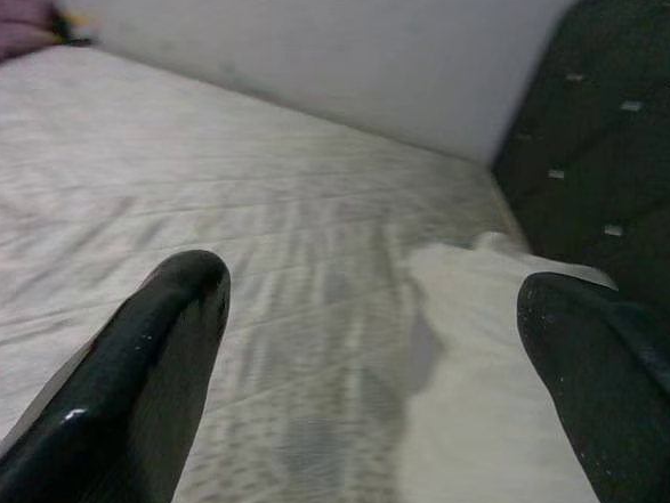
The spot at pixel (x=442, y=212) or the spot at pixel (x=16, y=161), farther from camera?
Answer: the spot at pixel (x=442, y=212)
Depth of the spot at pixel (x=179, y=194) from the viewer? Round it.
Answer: around 85 centimeters
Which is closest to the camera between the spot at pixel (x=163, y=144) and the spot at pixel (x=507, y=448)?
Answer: the spot at pixel (x=507, y=448)
